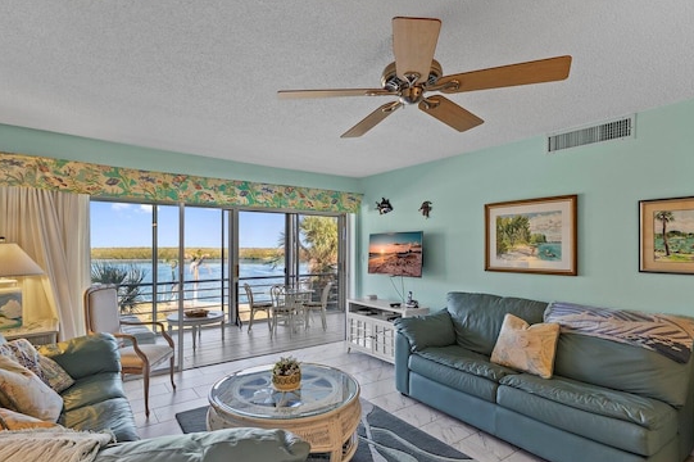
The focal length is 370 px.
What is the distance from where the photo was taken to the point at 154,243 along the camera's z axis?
14.1ft

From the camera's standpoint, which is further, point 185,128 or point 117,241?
point 117,241

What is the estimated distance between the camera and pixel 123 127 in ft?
10.7

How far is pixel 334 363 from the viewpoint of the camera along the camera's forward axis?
4406 millimetres

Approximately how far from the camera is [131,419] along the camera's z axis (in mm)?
2013

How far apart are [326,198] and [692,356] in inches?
158

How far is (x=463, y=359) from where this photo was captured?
305 centimetres

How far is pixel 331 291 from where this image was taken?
6.55 metres

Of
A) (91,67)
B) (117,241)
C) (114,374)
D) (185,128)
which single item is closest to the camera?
(91,67)

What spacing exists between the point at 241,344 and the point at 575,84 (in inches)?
184

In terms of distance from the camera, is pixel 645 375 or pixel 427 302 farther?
pixel 427 302

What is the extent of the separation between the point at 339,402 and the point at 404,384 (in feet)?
4.48

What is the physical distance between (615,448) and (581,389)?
0.38m

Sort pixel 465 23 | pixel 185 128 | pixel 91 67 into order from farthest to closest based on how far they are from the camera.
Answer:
pixel 185 128 > pixel 91 67 > pixel 465 23

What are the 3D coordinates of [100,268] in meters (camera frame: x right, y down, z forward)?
(-2.76, 0.43, 4.06)

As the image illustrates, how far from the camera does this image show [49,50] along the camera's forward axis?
1979 millimetres

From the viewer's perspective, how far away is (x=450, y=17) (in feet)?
5.69

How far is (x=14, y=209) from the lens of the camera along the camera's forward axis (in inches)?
127

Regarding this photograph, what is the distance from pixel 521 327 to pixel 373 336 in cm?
188

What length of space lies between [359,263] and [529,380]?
10.9 feet

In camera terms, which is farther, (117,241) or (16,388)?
(117,241)

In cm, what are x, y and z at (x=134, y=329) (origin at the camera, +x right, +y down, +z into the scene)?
(-242, 111, 412)

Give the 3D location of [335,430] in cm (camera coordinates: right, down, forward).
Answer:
(-7, 112, 207)
